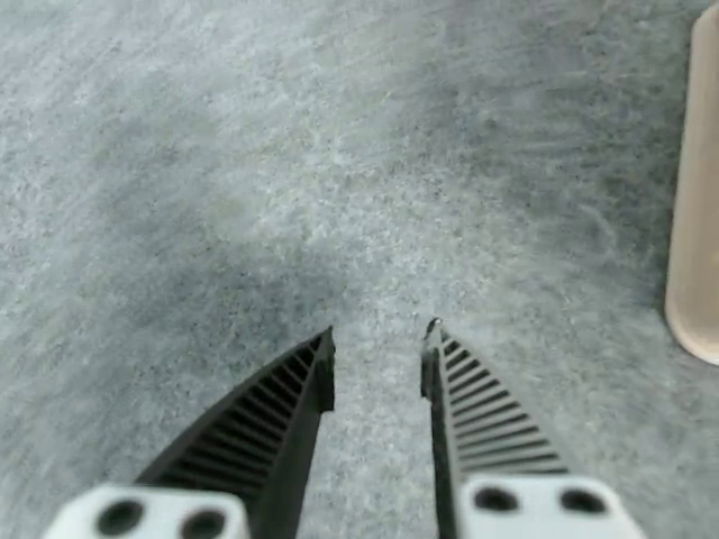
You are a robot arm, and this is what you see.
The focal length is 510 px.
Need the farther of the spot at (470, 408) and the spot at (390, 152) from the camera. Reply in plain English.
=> The farther one is the spot at (390, 152).
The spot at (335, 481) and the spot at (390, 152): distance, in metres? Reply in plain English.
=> About 0.130 metres, straight-line.
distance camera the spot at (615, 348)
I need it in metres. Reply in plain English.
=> Roughly 0.177 metres from the viewpoint.
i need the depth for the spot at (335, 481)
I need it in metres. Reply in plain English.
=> It's roughly 0.184 metres from the lens.
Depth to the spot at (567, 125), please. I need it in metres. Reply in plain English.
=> Roughly 0.197 metres.
